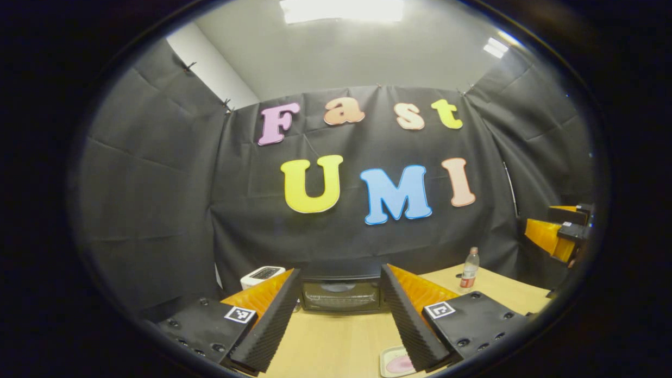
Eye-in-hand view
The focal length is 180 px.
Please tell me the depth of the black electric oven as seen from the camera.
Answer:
50.5 cm
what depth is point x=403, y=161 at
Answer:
95.0 cm
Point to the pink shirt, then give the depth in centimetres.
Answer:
I can't spot any pink shirt.
